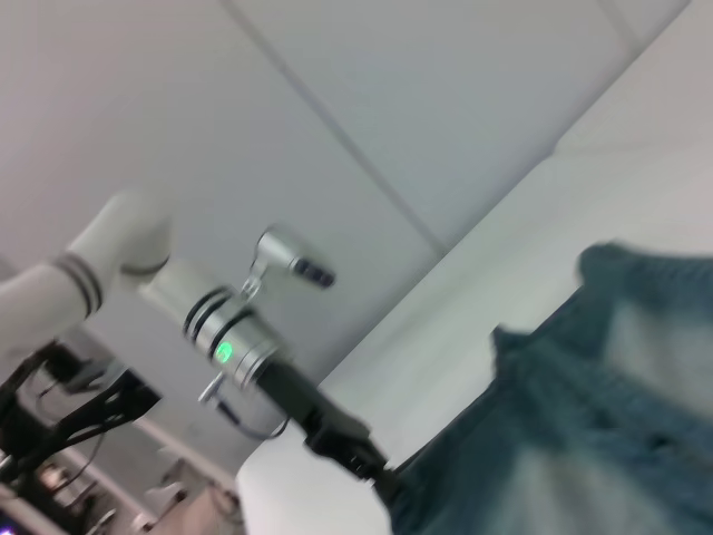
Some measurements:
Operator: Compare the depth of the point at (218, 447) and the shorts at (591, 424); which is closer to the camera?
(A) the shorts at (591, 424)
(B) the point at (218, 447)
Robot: (A) the shorts at (591, 424)
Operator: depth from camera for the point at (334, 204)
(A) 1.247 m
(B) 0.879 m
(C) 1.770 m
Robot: (B) 0.879 m
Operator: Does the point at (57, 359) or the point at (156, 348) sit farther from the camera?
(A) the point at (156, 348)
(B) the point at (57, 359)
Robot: (B) the point at (57, 359)
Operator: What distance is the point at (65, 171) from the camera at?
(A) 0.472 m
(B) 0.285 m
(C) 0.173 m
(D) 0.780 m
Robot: (D) 0.780 m
